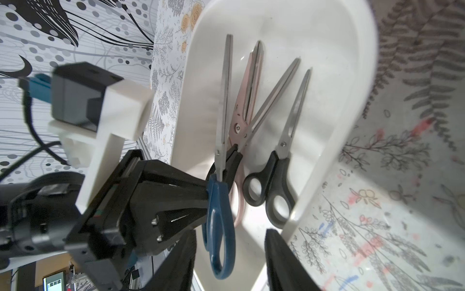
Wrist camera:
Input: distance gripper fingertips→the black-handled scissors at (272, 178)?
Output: 8.3 centimetres
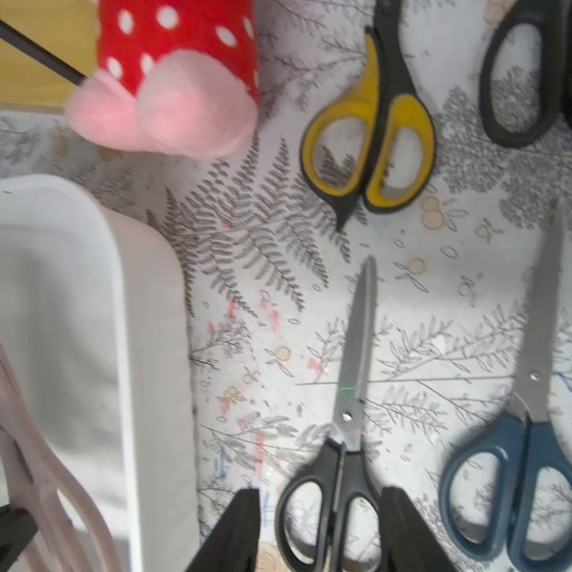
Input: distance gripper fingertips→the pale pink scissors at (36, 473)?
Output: 17.3 centimetres
